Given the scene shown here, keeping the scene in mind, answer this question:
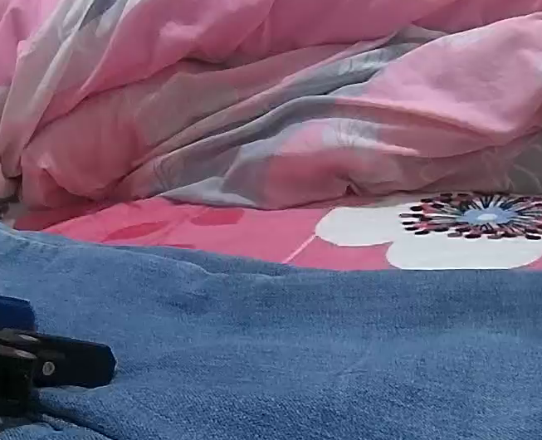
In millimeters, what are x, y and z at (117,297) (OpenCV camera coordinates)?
(-73, 34, 285)

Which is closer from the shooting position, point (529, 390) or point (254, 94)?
point (529, 390)

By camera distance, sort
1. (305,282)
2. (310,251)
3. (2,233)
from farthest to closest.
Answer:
(310,251), (2,233), (305,282)

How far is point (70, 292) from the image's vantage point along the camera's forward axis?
0.965 ft

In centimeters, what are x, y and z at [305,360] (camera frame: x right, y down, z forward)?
(1.2, 4.9, 21.2)

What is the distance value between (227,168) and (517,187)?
0.260 metres

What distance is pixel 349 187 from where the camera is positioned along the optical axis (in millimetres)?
543

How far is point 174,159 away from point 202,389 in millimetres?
418

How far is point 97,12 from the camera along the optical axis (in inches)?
21.92

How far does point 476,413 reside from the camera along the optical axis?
169 millimetres

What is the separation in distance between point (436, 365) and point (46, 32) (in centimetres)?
50.5

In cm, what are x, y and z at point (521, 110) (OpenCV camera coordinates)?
(19.4, -9.2, 45.8)

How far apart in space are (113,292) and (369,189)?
0.292 m

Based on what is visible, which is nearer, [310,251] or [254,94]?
[310,251]

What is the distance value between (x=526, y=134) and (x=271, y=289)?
0.315 meters

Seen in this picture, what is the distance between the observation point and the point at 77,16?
0.554 metres

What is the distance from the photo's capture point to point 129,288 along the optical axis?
288 millimetres

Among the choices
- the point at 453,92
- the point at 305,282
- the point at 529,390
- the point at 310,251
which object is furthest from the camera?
the point at 453,92

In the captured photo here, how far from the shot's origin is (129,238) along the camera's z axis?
0.506m

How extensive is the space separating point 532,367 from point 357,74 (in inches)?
16.03

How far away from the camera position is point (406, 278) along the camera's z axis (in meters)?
0.243

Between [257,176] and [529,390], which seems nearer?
[529,390]

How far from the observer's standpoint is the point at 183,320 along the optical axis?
0.262 m
